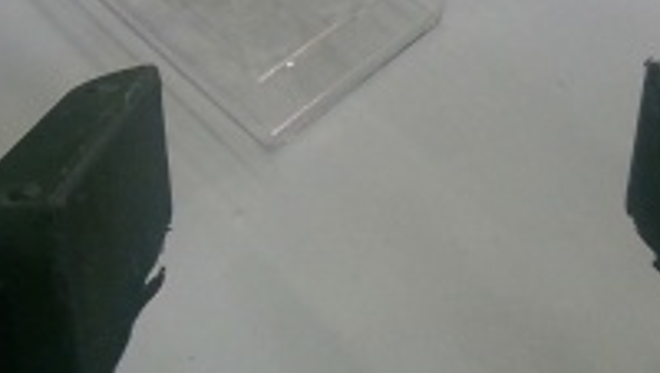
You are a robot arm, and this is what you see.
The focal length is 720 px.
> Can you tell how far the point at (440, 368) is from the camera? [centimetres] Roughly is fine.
It's about 19 cm away.
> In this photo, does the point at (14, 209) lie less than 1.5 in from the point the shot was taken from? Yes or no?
no
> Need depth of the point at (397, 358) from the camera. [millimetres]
Its depth is about 192 mm.
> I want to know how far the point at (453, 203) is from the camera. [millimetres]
The point at (453, 203) sits about 214 mm away.
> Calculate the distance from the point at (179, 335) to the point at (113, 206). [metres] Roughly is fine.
approx 0.12 m
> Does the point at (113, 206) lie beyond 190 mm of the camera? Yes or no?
no
